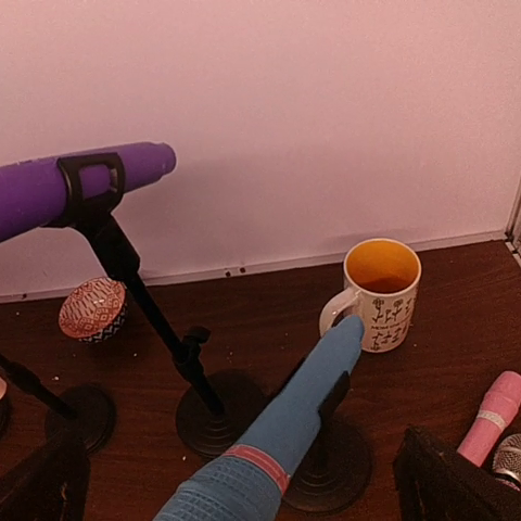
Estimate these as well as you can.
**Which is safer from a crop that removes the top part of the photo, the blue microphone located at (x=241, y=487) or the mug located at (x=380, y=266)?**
The blue microphone.

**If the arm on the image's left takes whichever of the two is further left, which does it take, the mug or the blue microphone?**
The blue microphone.

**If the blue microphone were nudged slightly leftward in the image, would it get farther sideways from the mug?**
Yes.

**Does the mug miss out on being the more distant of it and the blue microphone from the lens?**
No.

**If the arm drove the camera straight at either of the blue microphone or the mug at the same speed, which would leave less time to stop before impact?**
The blue microphone.

